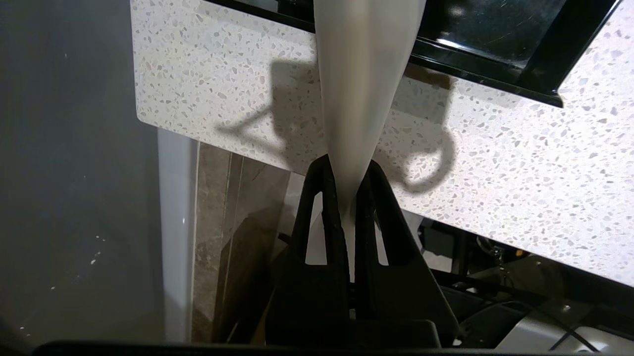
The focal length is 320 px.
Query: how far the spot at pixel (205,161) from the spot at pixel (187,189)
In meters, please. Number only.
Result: 0.072
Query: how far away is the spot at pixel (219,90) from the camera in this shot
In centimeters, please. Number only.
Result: 24.3
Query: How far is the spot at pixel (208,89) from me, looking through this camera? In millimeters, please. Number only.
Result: 244
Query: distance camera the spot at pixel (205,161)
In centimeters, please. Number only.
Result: 60.9
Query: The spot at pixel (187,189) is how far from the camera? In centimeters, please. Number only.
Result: 63.2
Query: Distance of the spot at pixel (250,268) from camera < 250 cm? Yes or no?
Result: Yes
